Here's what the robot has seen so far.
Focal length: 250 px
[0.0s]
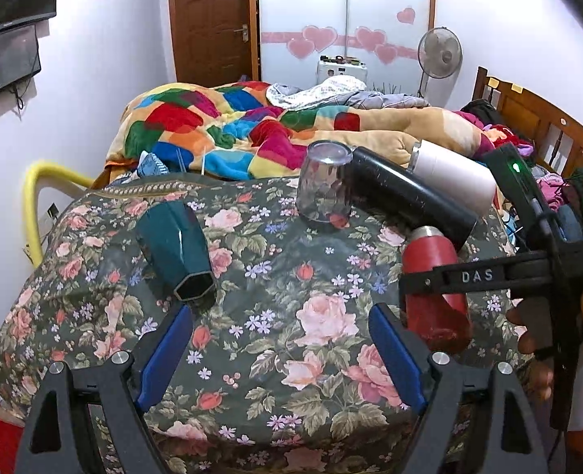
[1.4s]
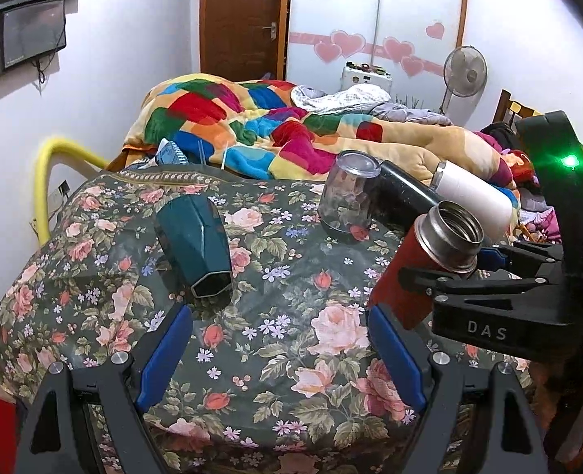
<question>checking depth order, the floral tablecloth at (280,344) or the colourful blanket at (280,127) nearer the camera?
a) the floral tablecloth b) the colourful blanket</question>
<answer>a) the floral tablecloth</answer>
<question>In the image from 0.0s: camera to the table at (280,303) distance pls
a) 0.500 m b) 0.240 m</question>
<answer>b) 0.240 m</answer>
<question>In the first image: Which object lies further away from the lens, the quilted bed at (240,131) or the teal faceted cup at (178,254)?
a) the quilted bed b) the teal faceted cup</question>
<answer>a) the quilted bed</answer>
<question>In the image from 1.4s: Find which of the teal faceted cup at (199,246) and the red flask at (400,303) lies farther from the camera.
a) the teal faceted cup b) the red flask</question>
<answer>a) the teal faceted cup</answer>
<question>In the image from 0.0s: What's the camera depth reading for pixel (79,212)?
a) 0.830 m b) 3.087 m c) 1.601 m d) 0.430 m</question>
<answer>d) 0.430 m</answer>
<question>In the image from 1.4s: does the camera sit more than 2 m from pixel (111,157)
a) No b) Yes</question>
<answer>a) No</answer>
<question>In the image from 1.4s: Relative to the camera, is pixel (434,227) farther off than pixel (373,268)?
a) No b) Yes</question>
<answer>a) No</answer>
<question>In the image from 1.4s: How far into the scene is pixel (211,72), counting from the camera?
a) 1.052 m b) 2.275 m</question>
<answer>b) 2.275 m</answer>
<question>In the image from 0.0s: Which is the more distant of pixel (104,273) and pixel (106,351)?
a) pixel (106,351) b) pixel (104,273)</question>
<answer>b) pixel (104,273)</answer>
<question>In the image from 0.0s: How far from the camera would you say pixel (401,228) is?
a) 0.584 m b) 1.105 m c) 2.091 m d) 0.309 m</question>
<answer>d) 0.309 m</answer>
